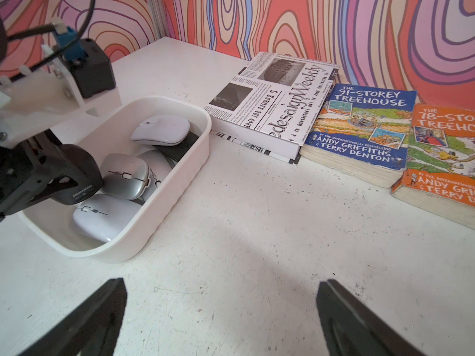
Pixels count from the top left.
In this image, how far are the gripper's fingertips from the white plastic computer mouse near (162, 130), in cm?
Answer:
about 27.7 cm
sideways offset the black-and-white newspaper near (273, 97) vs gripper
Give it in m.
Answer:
0.086 m right
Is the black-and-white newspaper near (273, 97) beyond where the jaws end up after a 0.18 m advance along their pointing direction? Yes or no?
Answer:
yes
